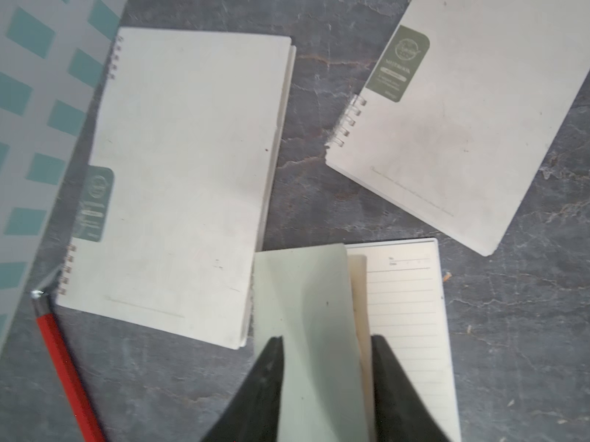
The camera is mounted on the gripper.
What's nearer the camera in this picture, the red pencil at (63, 367) or the surface at (499, 78)?
The surface at (499, 78).

Which one is farther, camera-wise: the surface at (231, 260) or the surface at (143, 79)?
The surface at (143, 79).

What is the true 3D distance from the red pencil at (63, 367) to the surface at (391, 223) in cm? A rough figure will do. Write numbers in words.
Thirty-two centimetres.

what is distance of the surface at (107, 232) to the camera
Answer in cm. A rough figure will do. Write numbers in words.
Twenty-five centimetres.

The surface at (392, 57) is how far from the camera in cm? A rough figure will do. Write numbers in words.
Twenty centimetres.

